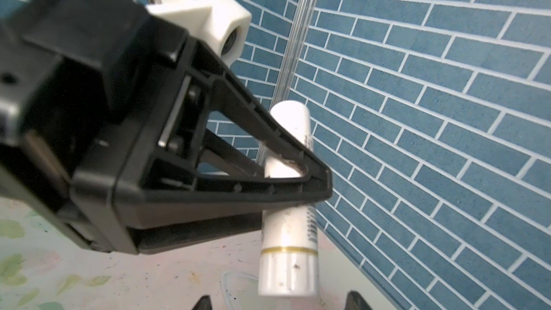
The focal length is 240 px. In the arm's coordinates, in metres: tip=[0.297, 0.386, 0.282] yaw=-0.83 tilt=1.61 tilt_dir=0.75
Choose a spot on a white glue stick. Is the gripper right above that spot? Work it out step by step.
White glue stick: at (287, 273)
Where the gripper would land: (273, 306)
Gap right in the image ≈ 0.001 m
Gap up in the image ≈ 0.002 m
Image right, in the arm's axes = (cos(yaw), sin(yaw)) = (cos(-0.83), sin(-0.83)) = (0.675, -0.738)
Image up, in the arm's axes = (-sin(yaw), cos(yaw)) = (0.738, 0.675)
Move = gap right × image right + gap up × image up = 0.001 × (0.675, -0.738) + 0.002 × (0.738, 0.675) = (0.002, 0.001) m
Goal = tip + move = (0.297, 0.386) + (0.002, 0.001) = (0.299, 0.387) m
Distance to move = √(0.002² + 0.001²) = 0.002 m
Lined up (within 0.02 m)? 0.002 < 0.02, so yes
